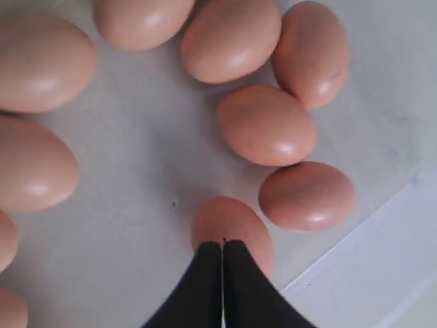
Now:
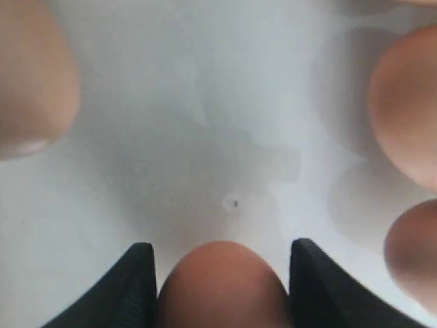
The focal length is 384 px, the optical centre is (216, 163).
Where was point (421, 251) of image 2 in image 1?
[272, 195]
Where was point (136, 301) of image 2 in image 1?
on the gripper
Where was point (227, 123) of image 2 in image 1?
[157, 158]
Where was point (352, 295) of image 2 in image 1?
on the gripper
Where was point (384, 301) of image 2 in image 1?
on the gripper
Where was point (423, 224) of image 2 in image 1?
[270, 182]
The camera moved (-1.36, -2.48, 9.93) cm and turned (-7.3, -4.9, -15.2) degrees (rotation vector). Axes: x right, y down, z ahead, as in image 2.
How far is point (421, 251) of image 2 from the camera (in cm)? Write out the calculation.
Same point in image 1: (272, 195)
Lens distortion: small
Corrected for the turn = (272, 195) rotated by (7.3, 4.9, 15.2) degrees = (301, 165)
Shift in x = 301 − 421 = -120 px
Pixels from centre = 301 − 216 = 85 px
Depth = (focal length × move right − pixels from centre × move ahead) / shift = (384 × (-1.36) − 85 × 9.93) / (-120) = (-522.24 − 844.05) / (-120) = -1366.29 / (-120) = 11.4 cm
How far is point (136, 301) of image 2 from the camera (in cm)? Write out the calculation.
Same point in image 1: it moves with the camera, so can't triangulate
Depth ≈ 9.7 cm
